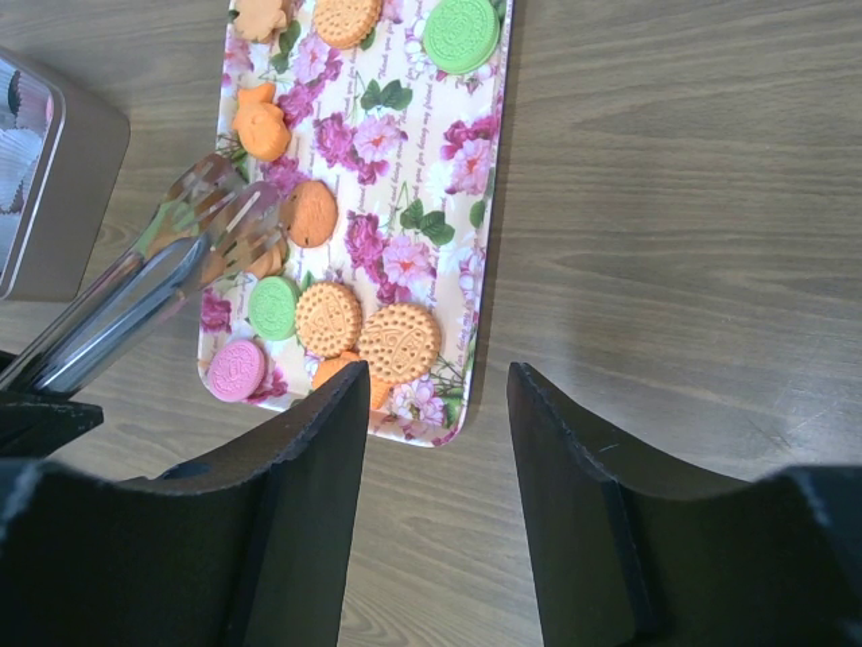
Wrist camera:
If this photo were mirrored horizontally, on which side of the pink cookie would the gripper appear, right or left?
Left.
The pink cookie would end up on which side, left or right, if the picture were turned through 180°?
Right.
